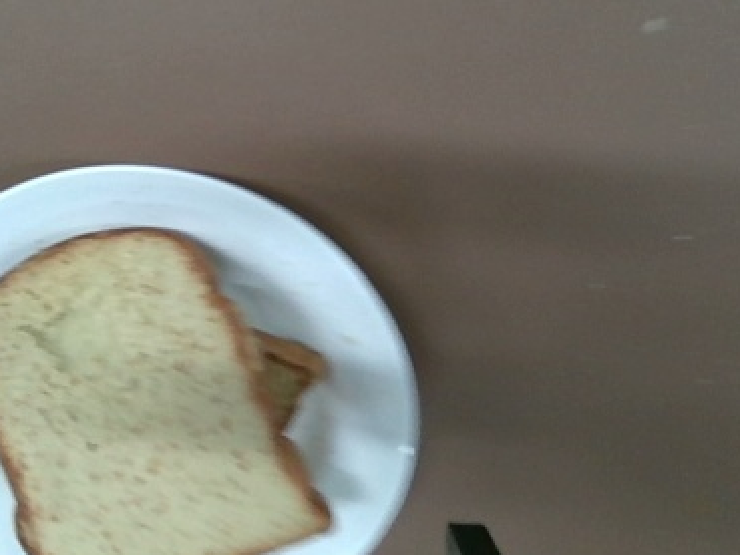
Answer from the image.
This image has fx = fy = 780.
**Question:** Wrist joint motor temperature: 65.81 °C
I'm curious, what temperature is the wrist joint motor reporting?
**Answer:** The wrist joint motor is reporting 65.81 °C.

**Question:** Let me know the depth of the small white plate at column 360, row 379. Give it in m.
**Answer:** 0.324 m

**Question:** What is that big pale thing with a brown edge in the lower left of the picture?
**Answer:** It is a slice of bread with a browned crust.

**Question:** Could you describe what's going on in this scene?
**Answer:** A round white plate sits on a plain brown surface, partly cut off by the left and bottom edges of the picture. Sliced bread with browned crusts rests on it, with one piece peeking out from beneath another. A small dark object pokes in at the bottom edge, and the rest of the surface is mostly bare.

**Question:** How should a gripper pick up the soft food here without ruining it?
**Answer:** Grip gently by the crust, without squeezing.

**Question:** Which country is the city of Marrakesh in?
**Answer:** Marrakesh is in Morocco.

